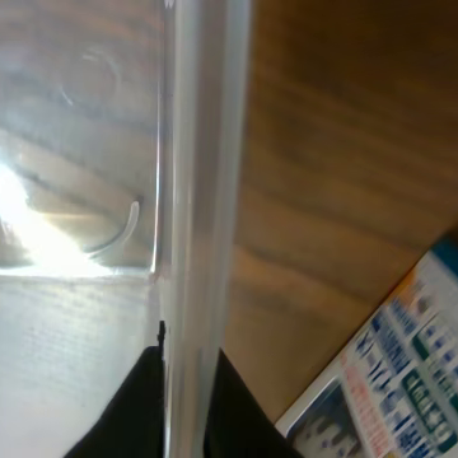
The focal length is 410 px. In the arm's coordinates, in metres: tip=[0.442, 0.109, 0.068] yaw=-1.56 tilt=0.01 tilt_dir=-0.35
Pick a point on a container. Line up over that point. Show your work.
Container: at (10, 131)
Spot straight below the gripper: (180, 235)
Offset right in the picture: about -0.062 m
Offset up in the picture: about 0.041 m
Picture right, in the arm's axes = (cos(yaw), sin(yaw)) = (cos(-1.56), sin(-1.56)) = (0.011, -1.000)
Picture up, in the arm's axes = (-sin(yaw), cos(yaw)) = (1.000, 0.011)
Move = offset right * picture right + offset up * picture up = -0.062 * (0.011, -1.000) + 0.041 * (1.000, 0.011) = (0.040, 0.062) m
Target = tip + move = (0.442, 0.109) + (0.040, 0.062) = (0.482, 0.171) m
Length of the move = sqrt(0.040^2 + 0.062^2) = 0.074 m
Already lined up (within 0.02 m)? 0.074 >= 0.02, so no
